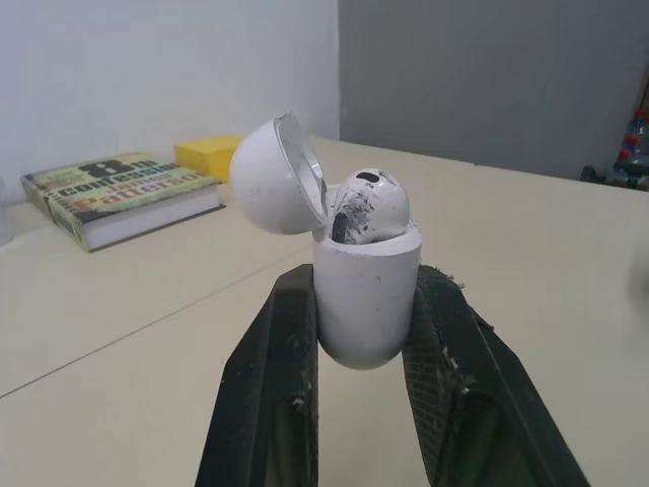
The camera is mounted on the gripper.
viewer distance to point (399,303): 7 centimetres
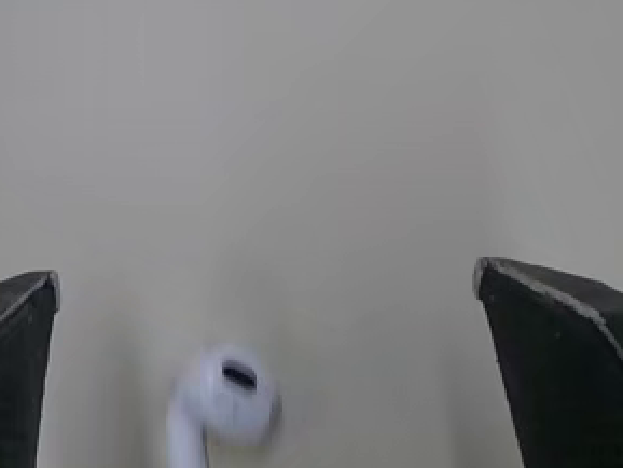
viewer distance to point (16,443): 8 centimetres
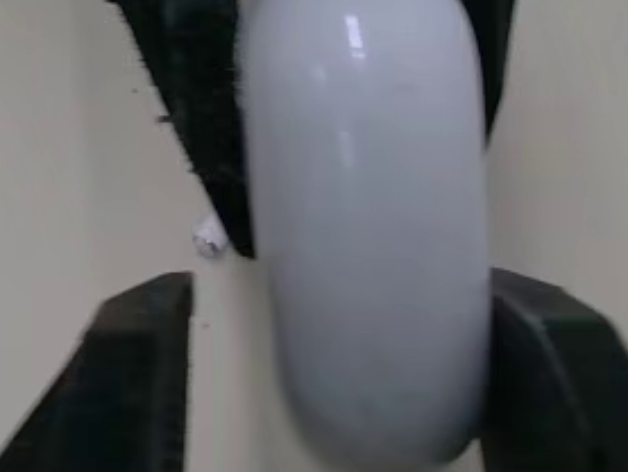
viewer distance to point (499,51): 10 centimetres
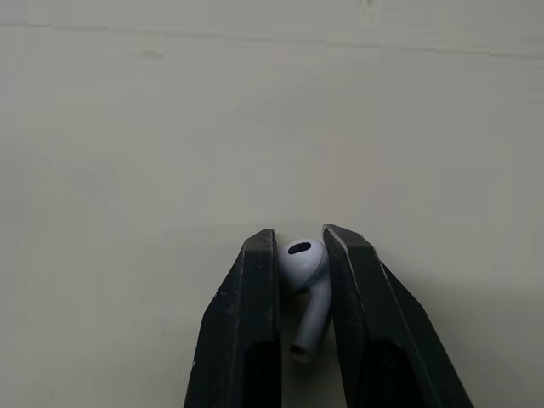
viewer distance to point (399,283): 7 centimetres
